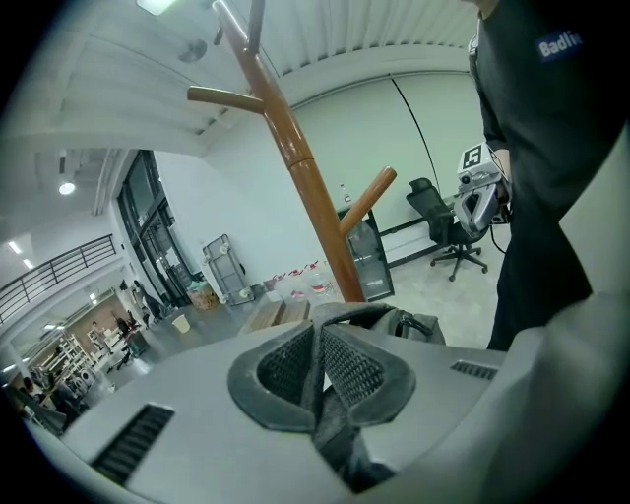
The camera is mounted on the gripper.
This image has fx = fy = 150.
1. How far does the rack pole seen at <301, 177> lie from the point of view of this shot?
0.15 m
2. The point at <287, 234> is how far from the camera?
1.93 m
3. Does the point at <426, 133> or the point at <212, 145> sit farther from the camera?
the point at <212, 145>
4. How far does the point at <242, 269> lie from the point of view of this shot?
2.17 m
